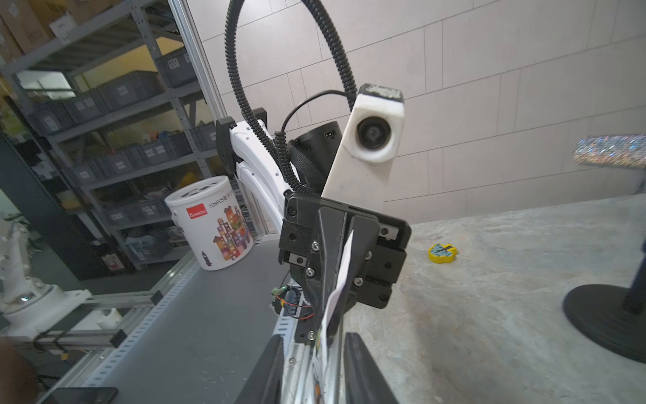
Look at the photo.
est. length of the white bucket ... 26.4 cm
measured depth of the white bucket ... 61.7 cm
